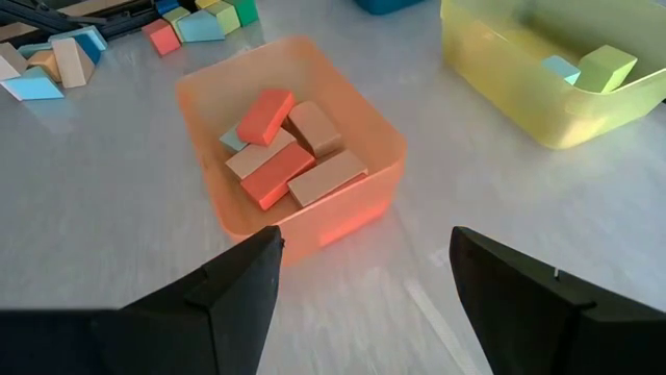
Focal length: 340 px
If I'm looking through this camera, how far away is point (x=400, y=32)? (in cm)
41.8
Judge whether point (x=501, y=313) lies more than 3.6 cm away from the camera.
yes
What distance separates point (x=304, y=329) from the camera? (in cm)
22.4
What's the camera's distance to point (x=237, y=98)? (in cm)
32.1
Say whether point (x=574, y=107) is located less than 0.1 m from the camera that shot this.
no
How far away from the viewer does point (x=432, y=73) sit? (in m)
0.364
